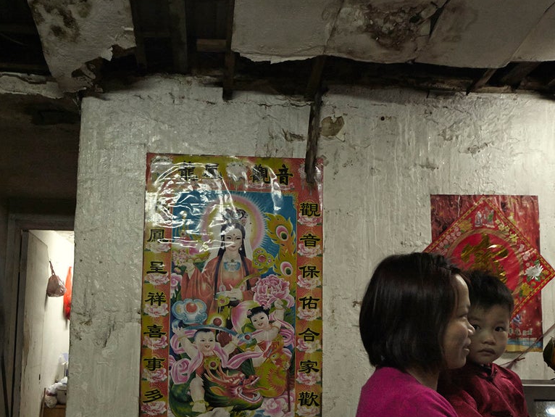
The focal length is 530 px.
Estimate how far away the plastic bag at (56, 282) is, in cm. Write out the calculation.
Endpoints: (51, 261), (47, 296)
Actual size ≈ 37.9 cm
Size in pixels = √((51 - 47)² + (296 - 261)²) = 35 px
Distance from the camera = focal length × actual size / size in pixels = 530 × 37.9 / 35 = 573.9 cm
